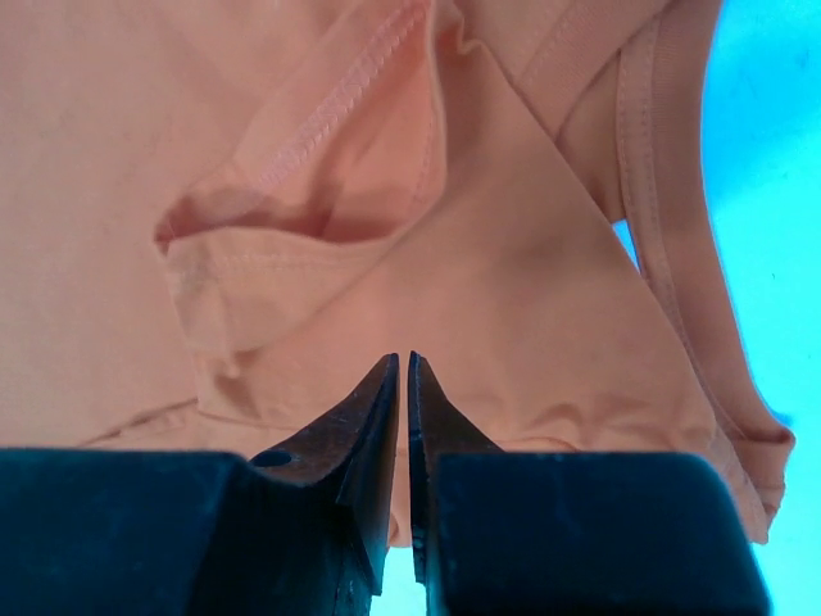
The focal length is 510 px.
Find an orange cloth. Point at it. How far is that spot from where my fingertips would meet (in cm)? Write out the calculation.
Where the fingertips would meet: at (402, 368), depth ≈ 14.9 cm
Orange cloth: at (423, 185), depth ≈ 17.2 cm
Forward = object depth - fingertip depth = 17.2 - 14.9 = 2.3 cm
Right of the fingertips ≈ 0.6 cm
Down from the fingertips ≈ -5.9 cm
Straight-line distance = sqrt(forward^2 + right^2 + down^2) = sqrt(2.3^2 + 0.6^2 + (-5.9)^2) = 6.4 cm
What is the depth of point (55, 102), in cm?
18.1
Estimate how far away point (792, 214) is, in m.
0.18
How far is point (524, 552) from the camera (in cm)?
3.0
